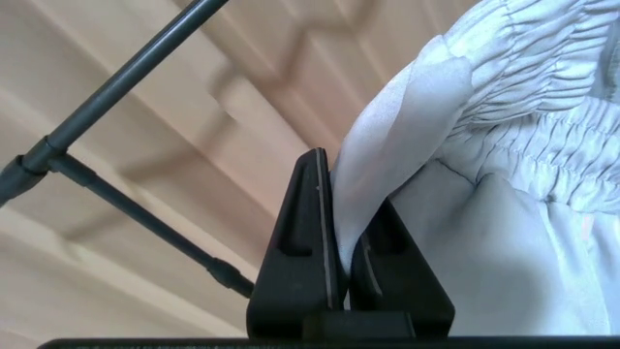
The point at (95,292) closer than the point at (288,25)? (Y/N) N
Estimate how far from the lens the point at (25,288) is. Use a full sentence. The range from the camera to the point at (25,288) is 0.634 meters.
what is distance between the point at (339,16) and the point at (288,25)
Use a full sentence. Taking depth into account, the point at (339,16) and the point at (288,25) are 0.094 meters apart.
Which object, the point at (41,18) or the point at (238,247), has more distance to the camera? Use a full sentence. Between the point at (41,18) and the point at (238,247), the greater distance from the camera belongs to the point at (238,247).
